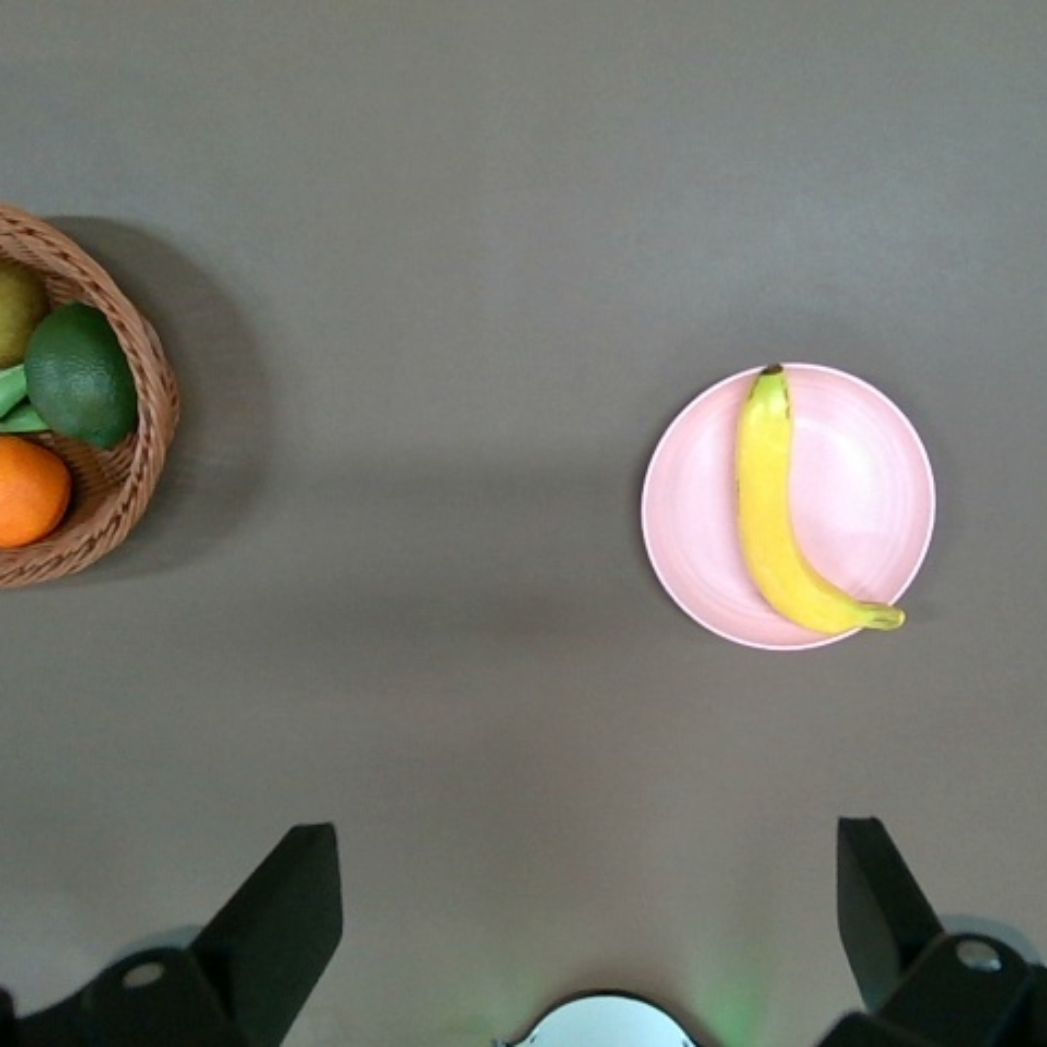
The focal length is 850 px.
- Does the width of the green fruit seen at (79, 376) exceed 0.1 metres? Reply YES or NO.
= NO
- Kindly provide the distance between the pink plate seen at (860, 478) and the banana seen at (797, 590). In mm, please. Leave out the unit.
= 90
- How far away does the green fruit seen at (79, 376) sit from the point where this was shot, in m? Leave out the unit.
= 0.522
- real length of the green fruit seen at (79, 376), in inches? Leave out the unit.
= 3.5
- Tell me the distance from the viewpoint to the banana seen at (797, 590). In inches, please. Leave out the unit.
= 22.9
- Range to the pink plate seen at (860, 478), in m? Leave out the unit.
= 0.590
